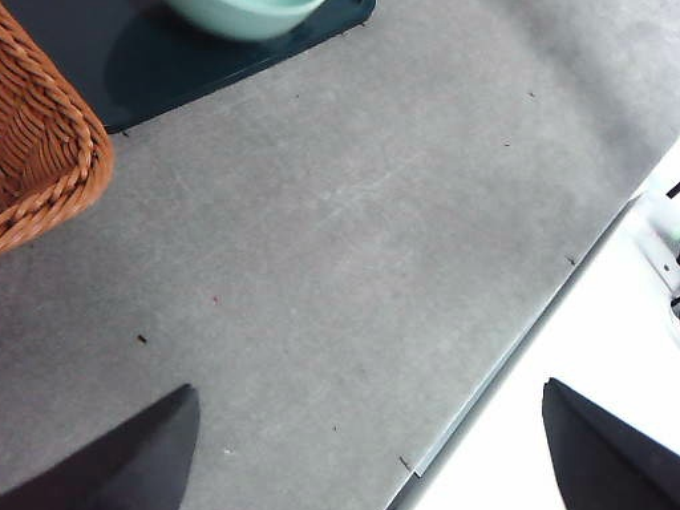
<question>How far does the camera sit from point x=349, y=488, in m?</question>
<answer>0.323 metres</answer>
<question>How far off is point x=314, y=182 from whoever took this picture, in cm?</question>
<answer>39.4 centimetres</answer>
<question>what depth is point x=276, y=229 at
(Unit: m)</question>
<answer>0.369 metres</answer>
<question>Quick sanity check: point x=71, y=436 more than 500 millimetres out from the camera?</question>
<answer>nope</answer>
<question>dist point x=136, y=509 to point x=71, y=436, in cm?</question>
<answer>21.2 centimetres</answer>
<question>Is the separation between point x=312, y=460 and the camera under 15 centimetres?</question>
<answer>nope</answer>
